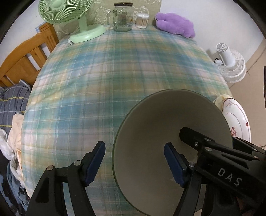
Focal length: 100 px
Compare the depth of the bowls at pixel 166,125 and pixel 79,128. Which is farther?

pixel 79,128

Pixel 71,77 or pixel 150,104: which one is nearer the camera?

pixel 150,104

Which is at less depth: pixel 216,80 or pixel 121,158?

pixel 121,158

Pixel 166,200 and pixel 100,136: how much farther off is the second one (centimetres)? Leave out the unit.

9.3

